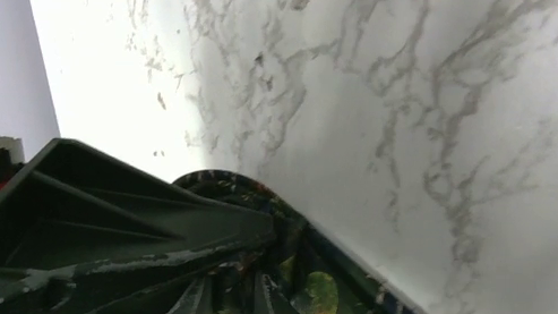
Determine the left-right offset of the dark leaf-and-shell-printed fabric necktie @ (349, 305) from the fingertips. Right by 36 millimetres.
